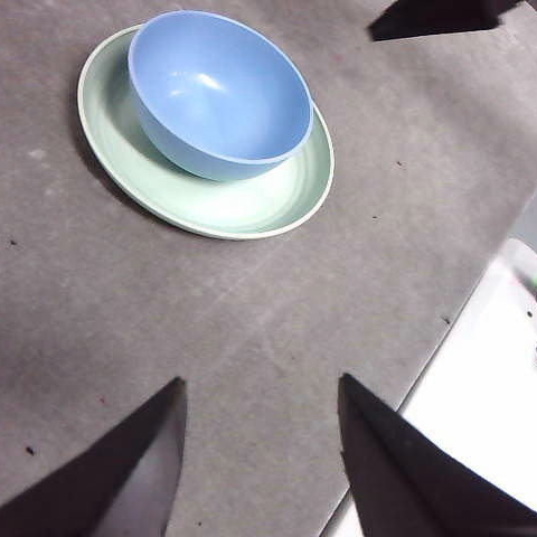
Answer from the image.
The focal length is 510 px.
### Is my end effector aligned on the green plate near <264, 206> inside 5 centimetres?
yes

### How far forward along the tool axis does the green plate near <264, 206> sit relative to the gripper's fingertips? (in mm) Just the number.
288

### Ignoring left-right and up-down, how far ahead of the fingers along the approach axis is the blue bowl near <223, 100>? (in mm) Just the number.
344

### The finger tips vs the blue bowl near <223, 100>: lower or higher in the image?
lower

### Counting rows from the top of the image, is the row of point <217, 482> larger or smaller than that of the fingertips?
larger

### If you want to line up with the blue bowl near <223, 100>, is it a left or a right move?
left

